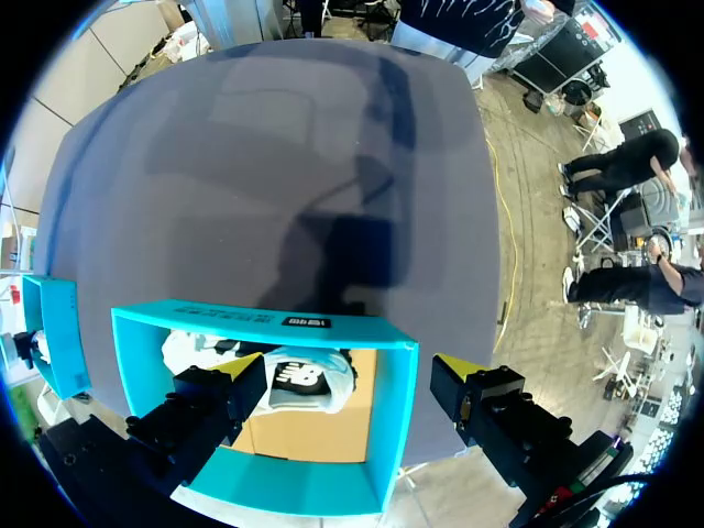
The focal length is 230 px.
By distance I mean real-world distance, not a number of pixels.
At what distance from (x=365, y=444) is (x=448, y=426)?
0.558 feet

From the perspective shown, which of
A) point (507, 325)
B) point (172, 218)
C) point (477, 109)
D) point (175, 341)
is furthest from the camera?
point (507, 325)

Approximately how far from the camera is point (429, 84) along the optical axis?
1.257ft

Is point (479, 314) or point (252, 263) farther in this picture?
point (479, 314)

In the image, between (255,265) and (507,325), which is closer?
(255,265)

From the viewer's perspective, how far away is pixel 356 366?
34.0 centimetres

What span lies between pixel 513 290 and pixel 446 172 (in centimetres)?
128.1

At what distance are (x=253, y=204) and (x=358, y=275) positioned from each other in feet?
0.655

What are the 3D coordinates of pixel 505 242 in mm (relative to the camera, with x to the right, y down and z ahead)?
(994, -169, 1248)

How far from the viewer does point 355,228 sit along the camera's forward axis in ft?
1.153

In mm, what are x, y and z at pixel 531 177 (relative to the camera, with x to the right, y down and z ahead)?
(1429, -719, 1312)

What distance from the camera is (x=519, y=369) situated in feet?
4.074

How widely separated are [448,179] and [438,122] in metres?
0.134

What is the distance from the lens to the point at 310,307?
33.9 centimetres

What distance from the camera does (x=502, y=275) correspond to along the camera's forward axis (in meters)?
1.235

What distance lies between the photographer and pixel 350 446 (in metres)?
0.331

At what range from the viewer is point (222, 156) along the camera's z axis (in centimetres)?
33.2

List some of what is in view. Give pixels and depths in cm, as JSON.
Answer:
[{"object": "white shoe", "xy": [298, 380], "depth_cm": 28.4}]
